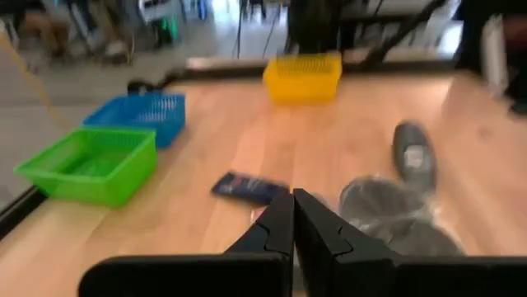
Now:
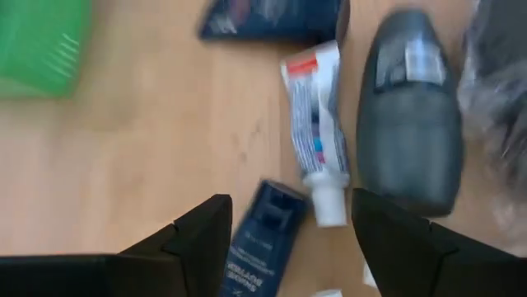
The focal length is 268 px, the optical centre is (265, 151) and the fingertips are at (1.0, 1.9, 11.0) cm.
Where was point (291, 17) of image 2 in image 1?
[260, 189]
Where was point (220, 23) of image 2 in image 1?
[225, 186]
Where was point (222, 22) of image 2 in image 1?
[227, 186]
